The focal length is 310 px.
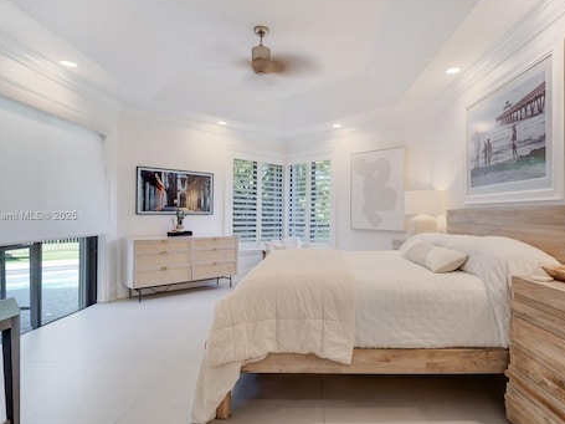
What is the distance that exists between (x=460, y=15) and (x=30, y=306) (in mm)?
4518

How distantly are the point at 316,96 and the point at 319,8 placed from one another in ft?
5.88

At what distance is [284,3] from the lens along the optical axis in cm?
238

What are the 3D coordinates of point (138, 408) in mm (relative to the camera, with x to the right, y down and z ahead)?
(-810, 1129, 1877)

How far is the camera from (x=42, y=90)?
3207 mm

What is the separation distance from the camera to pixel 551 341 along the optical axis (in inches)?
49.7

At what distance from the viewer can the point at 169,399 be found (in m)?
1.96

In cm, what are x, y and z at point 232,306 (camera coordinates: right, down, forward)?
(-26, 52, 174)

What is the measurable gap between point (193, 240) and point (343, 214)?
92.5 inches

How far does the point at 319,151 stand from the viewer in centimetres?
547

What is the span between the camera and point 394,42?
8.86ft

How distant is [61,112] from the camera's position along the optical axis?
3.41m

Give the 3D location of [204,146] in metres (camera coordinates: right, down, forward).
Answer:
(-1.19, -1.04, 5.10)

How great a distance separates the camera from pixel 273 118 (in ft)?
16.3

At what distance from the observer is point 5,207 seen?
2874 mm

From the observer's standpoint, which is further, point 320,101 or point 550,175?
point 320,101

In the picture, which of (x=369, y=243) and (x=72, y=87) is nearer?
(x=72, y=87)

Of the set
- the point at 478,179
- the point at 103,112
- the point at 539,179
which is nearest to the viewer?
the point at 539,179

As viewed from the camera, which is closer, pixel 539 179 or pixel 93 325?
pixel 539 179

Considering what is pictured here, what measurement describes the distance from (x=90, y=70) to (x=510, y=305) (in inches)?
163

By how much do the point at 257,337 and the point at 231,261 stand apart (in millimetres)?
3253

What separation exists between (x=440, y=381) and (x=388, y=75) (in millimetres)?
2909

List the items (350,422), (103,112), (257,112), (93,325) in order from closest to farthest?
(350,422), (93,325), (103,112), (257,112)
